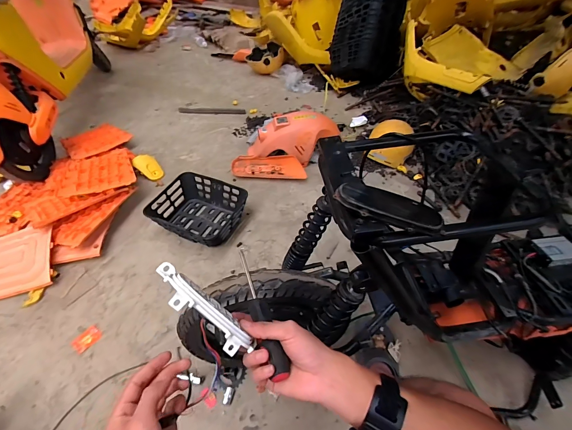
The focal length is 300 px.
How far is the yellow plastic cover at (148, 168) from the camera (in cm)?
138.9
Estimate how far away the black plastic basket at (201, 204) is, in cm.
117.2
